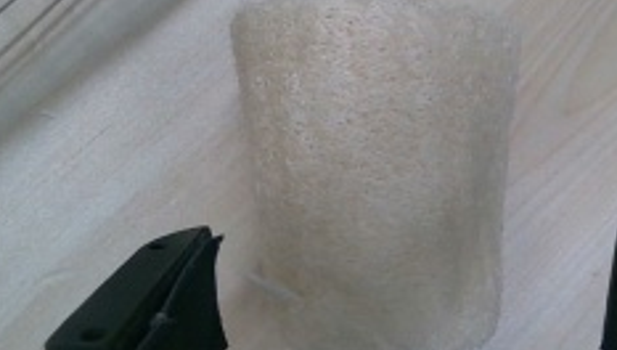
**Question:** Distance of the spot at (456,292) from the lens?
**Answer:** The depth is 11.5 cm.

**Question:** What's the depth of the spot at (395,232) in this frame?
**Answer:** It's 11.2 cm away.

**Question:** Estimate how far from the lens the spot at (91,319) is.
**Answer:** Roughly 7.2 cm from the viewpoint.

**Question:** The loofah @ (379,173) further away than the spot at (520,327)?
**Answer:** No

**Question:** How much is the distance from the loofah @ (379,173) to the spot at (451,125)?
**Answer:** About 1.7 cm apart.

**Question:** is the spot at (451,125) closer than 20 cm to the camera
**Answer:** Yes

